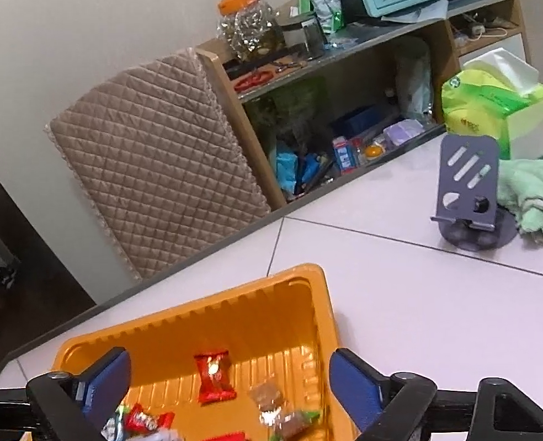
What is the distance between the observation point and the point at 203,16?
1.101 m

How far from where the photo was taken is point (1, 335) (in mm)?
2083

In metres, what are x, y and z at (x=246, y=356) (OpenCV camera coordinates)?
(-0.021, 0.121, 0.354)

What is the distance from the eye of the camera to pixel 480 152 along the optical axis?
1.093 feet

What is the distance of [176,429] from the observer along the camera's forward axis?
32.0 centimetres

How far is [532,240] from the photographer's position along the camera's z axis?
1.105 ft

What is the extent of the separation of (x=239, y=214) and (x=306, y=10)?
0.632 metres

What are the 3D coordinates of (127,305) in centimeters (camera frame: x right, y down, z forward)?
(-18.5, 10.9, 50.1)

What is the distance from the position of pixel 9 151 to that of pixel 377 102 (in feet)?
3.810

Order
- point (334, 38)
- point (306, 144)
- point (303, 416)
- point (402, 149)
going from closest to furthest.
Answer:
point (303, 416) < point (402, 149) < point (334, 38) < point (306, 144)

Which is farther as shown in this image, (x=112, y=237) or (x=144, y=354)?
(x=112, y=237)

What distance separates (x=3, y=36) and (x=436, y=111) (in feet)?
4.254

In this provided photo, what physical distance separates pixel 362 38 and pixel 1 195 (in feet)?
9.071

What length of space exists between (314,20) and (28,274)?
2658 millimetres

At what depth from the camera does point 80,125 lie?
3.119 feet

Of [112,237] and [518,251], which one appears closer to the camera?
[518,251]

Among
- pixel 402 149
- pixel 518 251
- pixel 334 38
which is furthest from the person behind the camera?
pixel 334 38

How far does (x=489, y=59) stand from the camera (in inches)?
15.80

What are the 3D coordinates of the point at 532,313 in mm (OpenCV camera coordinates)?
(216, 70, 282)

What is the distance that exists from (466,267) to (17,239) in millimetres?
3225

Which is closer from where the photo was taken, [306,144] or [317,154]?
[317,154]

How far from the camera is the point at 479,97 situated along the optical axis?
0.425m

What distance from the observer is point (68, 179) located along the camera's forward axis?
1.213 metres
